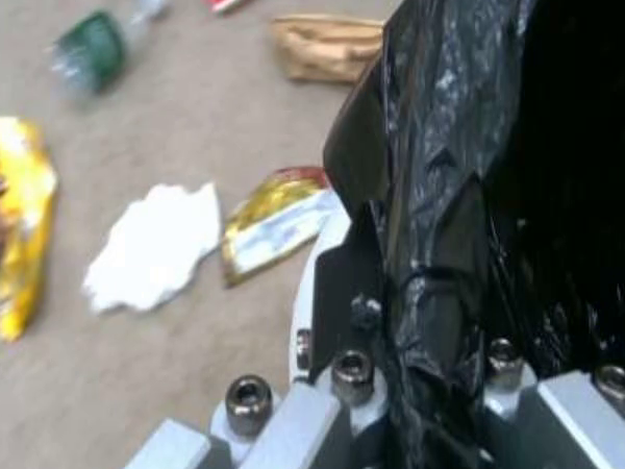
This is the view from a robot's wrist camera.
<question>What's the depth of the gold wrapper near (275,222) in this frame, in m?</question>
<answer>0.536 m</answer>
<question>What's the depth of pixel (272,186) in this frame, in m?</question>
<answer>0.552 m</answer>
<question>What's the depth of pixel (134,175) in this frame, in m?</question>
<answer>0.587 m</answer>
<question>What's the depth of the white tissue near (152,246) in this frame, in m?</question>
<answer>0.515 m</answer>
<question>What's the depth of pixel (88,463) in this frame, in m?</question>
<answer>0.440 m</answer>
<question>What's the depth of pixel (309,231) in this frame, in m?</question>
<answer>0.542 m</answer>
